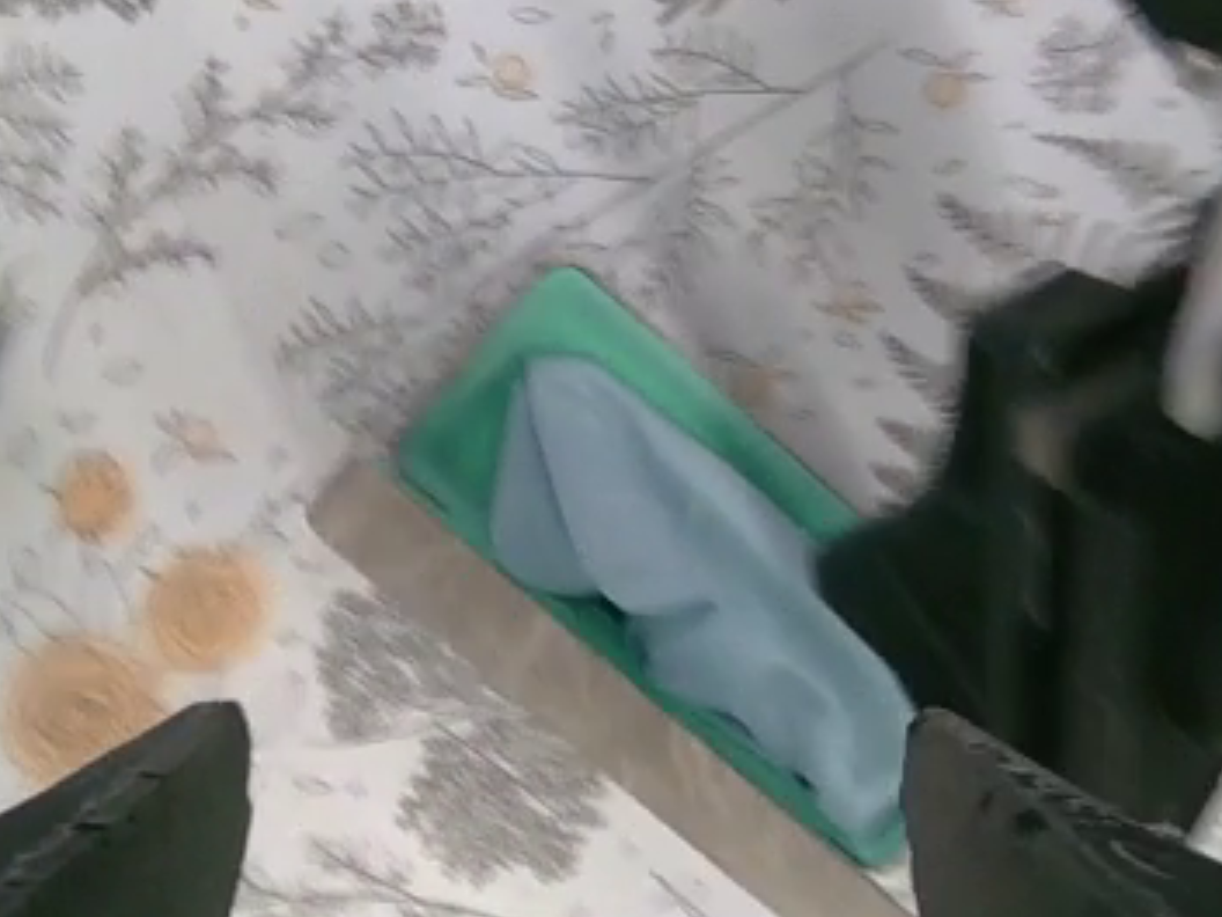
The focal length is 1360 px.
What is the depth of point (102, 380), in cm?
33.1
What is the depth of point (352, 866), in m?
0.344
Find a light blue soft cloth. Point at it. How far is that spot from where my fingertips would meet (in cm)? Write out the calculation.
Where the fingertips would meet: at (567, 734), depth ≈ 14.9 cm
Light blue soft cloth: at (623, 512), depth ≈ 31.6 cm
Forward = object depth - fingertip depth = 31.6 - 14.9 = 16.7 cm
Right of the fingertips ≈ 1.1 cm
Down from the fingertips ≈ -3.0 cm
Straight-line distance = √(forward² + right² + down²) = √(16.7² + 1.1² + (-3.0)²) = 17.0 cm
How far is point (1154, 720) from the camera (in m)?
0.202
